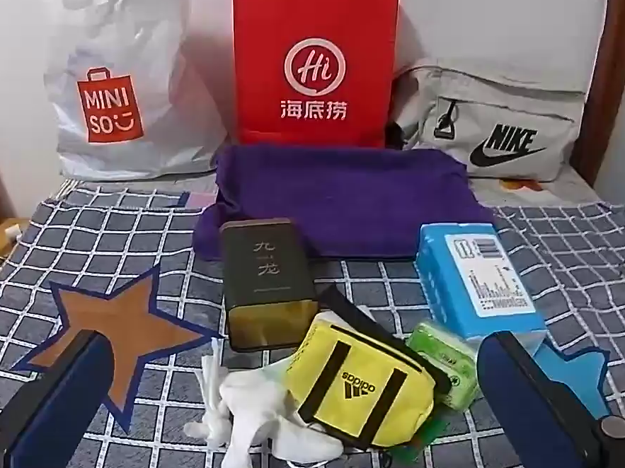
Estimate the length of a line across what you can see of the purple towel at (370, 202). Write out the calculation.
Real size ~ 34.6 cm
Opposite edges: (216, 202), (477, 202)
Apparent size = 477 - 216 = 261 px
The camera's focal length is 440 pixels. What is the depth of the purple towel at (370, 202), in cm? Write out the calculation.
Depth = focal length * real size / apparent size = 440 * 34.6 / 261 = 58.3 cm
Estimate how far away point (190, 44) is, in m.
0.675
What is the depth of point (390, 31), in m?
0.565
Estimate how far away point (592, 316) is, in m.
0.406
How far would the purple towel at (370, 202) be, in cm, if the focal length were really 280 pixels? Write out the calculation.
Depth = focal length * real size / apparent size = 280 * 34.6 / 261 = 37.1 cm
